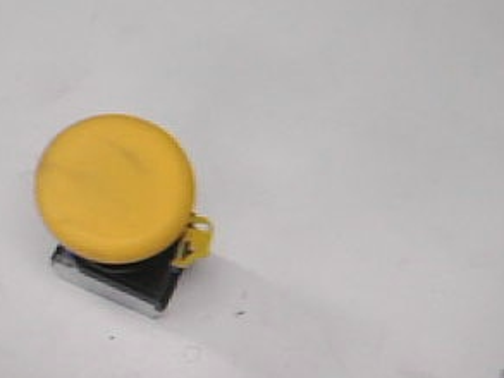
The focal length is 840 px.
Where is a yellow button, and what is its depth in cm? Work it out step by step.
Pixel: (114, 174)
Edges: (36, 189), (193, 189)
Size in the image = 193 - 36 = 157 px
Real size ≈ 3.6 cm
Depth = focal length * real size / size in the image = 840 * 3.6 / 157 = 19.3 cm
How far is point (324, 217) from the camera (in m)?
0.289
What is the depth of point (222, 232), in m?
0.281
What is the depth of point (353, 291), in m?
0.283
